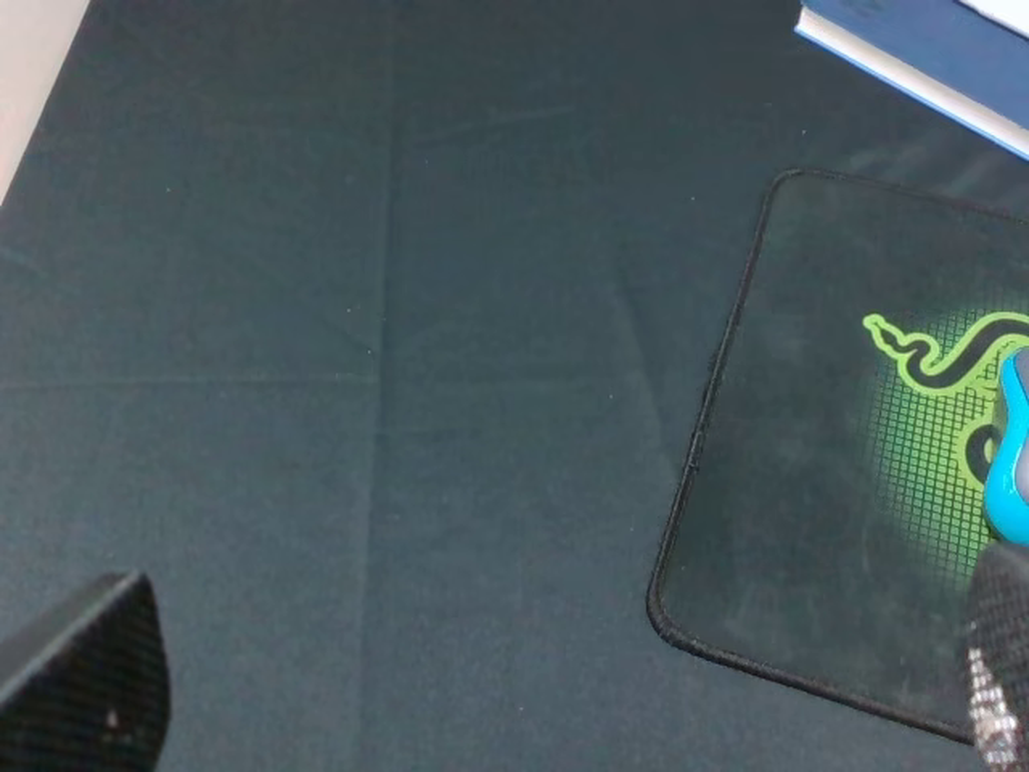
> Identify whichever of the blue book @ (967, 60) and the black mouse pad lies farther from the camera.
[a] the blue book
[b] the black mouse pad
[a] the blue book
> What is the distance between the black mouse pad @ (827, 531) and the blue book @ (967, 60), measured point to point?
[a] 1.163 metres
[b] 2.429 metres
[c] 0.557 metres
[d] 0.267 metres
[d] 0.267 metres
